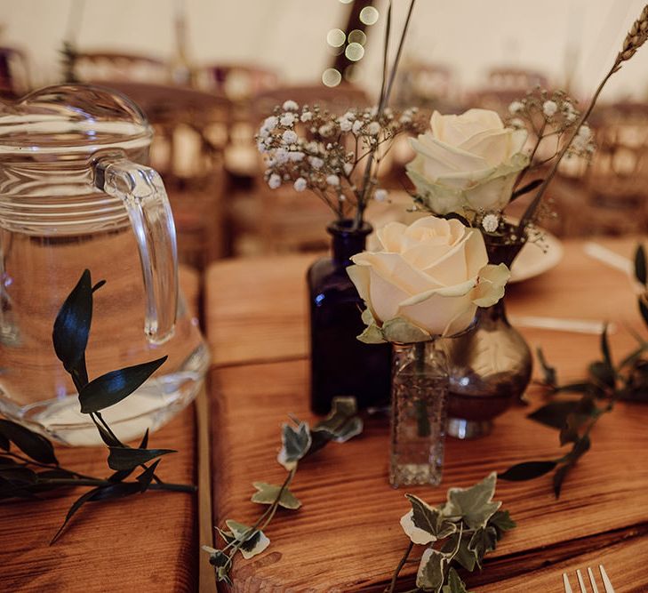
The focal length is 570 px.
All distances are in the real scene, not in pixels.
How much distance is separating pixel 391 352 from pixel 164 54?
15.5 ft

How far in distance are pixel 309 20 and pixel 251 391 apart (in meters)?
4.90

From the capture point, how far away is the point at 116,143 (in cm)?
44

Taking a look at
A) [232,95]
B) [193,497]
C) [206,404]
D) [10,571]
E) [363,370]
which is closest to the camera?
[10,571]

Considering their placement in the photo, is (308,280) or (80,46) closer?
(308,280)

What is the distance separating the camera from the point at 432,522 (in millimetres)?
386

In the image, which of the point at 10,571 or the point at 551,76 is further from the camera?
the point at 551,76

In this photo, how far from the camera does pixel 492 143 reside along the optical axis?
0.41m

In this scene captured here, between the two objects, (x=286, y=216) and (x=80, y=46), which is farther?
(x=80, y=46)

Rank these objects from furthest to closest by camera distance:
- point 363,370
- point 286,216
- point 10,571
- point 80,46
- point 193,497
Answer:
point 80,46 → point 286,216 → point 363,370 → point 193,497 → point 10,571

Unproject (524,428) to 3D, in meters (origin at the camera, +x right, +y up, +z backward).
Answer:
(0.19, -0.13, -0.55)

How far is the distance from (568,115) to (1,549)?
52 cm

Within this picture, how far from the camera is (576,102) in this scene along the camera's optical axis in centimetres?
43

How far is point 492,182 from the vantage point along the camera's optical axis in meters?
0.41

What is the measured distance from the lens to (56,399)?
465 mm

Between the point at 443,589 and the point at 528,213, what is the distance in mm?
277

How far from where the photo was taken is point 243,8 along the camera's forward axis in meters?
4.71

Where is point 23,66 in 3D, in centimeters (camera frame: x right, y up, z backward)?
(-151, 116, -285)

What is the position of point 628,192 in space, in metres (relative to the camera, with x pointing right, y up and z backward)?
(1.24, 0.42, -2.31)

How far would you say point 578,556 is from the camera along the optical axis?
409 mm

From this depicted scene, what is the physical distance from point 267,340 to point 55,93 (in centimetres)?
36

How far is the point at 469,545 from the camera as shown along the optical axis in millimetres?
380

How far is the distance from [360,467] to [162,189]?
0.92 ft
